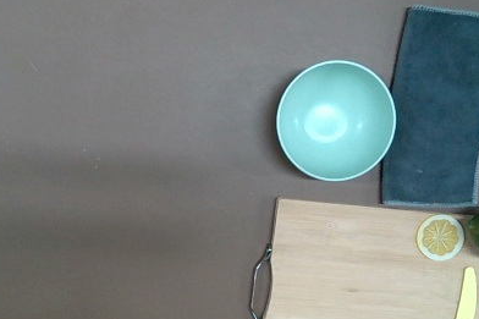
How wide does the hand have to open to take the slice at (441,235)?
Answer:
approximately 5.8 cm
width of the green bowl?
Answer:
approximately 13.2 cm
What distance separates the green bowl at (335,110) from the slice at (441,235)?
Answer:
approximately 20.4 cm
